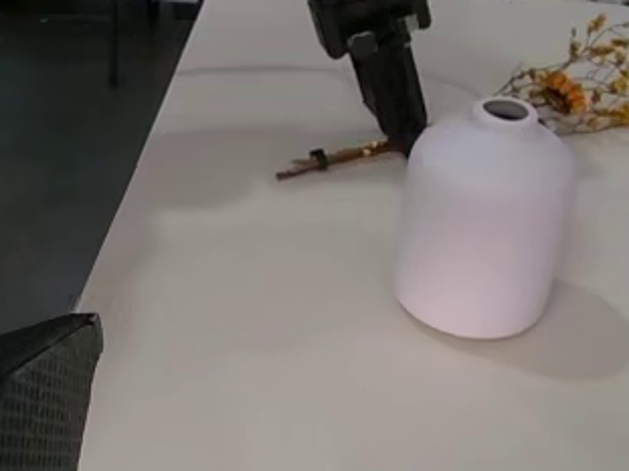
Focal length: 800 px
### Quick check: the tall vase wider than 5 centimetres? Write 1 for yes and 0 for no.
1

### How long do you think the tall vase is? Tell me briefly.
About 10.0 centimetres.

